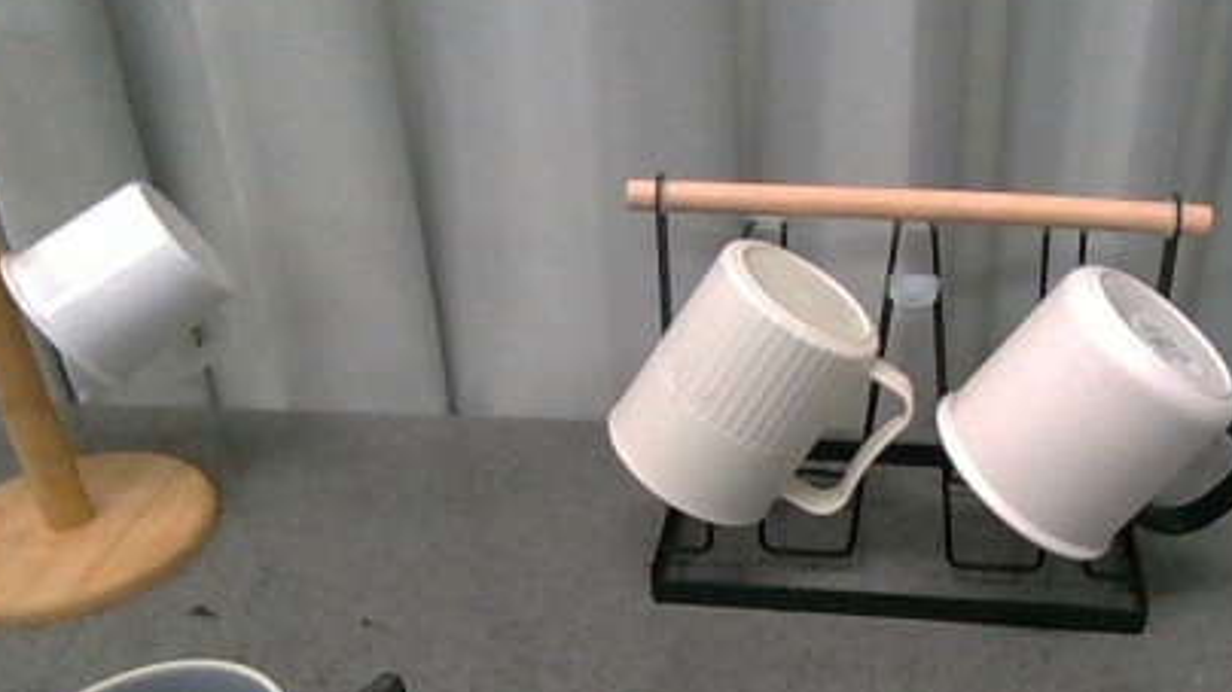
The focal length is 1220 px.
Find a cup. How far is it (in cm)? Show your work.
Position in the image: (763, 358)
Edge pixels: (692, 512), (847, 290)
Size in the image = √((847 - 692)² + (512 - 290)²) = 271 px
Actual size ≈ 11.5 cm
Depth = focal length × actual size / size in the image = 1220 × 11.5 / 271 = 51.8 cm
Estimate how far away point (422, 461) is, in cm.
66.5
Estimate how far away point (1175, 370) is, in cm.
45.5
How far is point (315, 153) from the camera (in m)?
0.62
